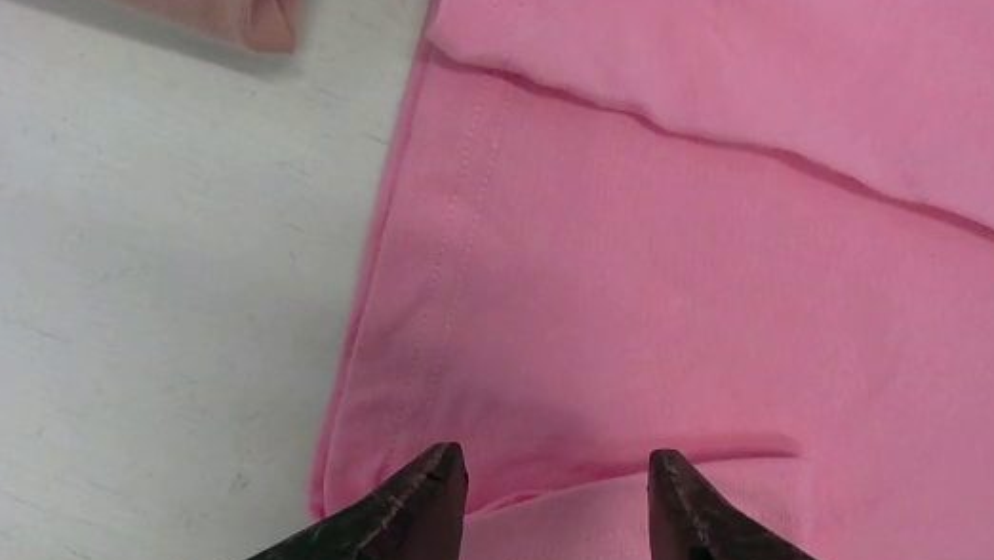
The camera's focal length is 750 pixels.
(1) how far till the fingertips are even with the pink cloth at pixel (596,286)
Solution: 5.9 cm
